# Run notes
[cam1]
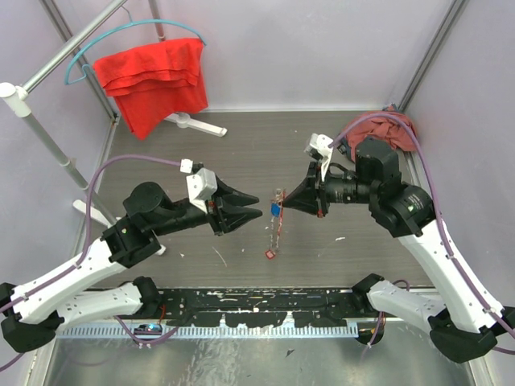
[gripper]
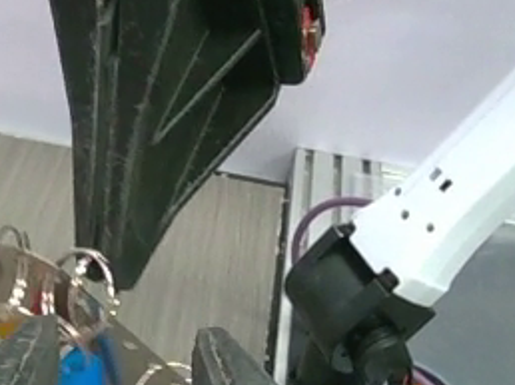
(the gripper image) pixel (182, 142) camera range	21.3 cm
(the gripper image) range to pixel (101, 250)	19.2 cm
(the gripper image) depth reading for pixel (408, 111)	81.1 cm
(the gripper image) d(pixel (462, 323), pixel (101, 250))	55.4 cm
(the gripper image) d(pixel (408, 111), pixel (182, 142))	62.4 cm
